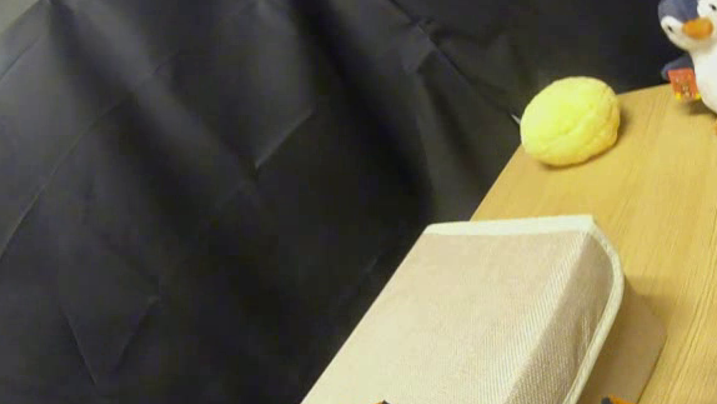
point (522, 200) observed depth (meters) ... 0.613
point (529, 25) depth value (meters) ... 0.816
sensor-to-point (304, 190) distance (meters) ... 0.914
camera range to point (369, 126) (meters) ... 0.993
